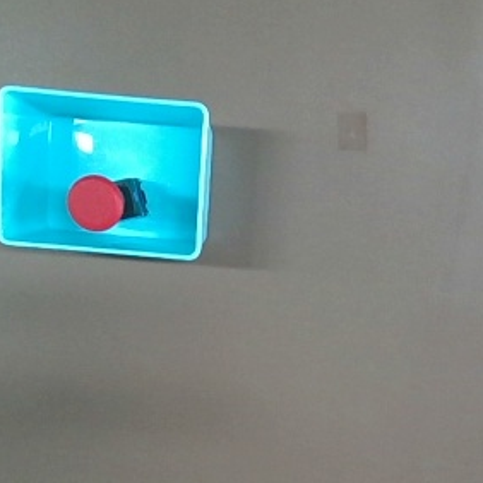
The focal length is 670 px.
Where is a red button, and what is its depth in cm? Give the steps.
Pixel: (96, 199)
Edges: (67, 202), (124, 202)
Size in the image = 124 - 67 = 57 px
Actual size ≈ 3.9 cm
Distance = focal length * actual size / size in the image = 670 * 3.9 / 57 = 45.8 cm
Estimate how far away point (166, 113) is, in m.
0.486
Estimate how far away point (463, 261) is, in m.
0.548
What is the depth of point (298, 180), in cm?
53.4
